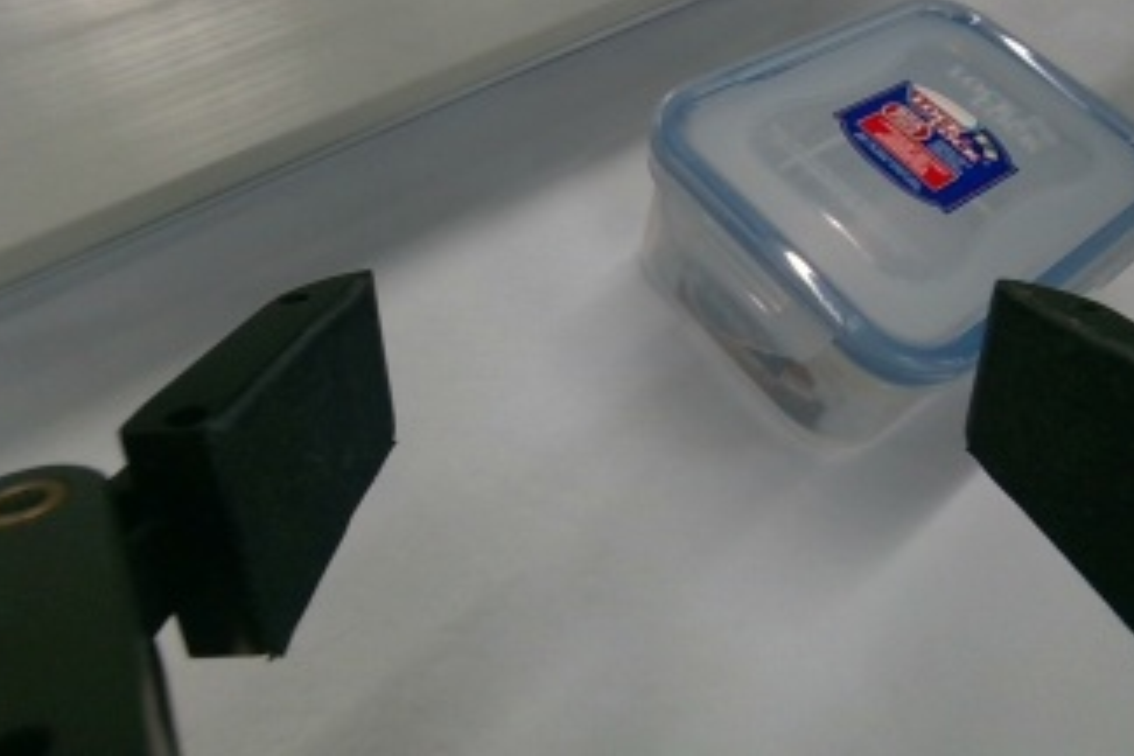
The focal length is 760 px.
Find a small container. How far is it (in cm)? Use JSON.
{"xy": [890, 166], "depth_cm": 17.4}
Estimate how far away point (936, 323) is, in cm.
15.2
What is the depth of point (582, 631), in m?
0.16
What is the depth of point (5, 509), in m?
0.07
